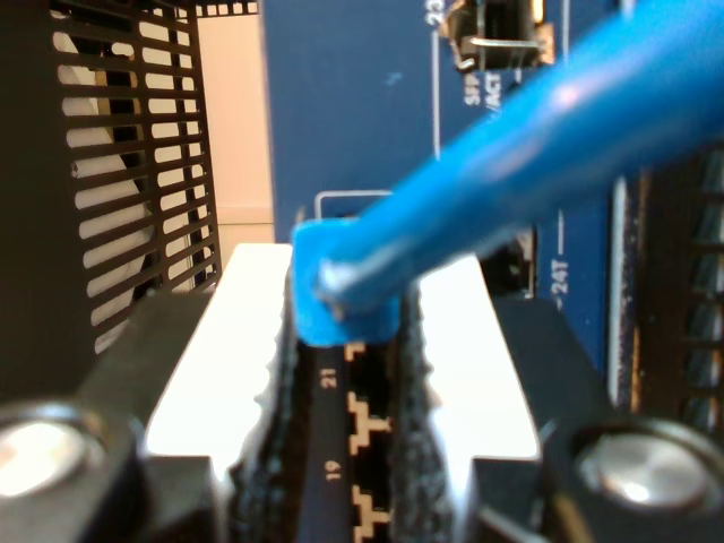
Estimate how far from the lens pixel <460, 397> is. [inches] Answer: roughly 2.8 in
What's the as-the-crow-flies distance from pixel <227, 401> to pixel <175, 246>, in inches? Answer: roughly 15.3 in
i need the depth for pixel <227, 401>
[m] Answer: roughly 0.071 m
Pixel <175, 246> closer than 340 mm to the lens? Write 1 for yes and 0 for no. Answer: 0
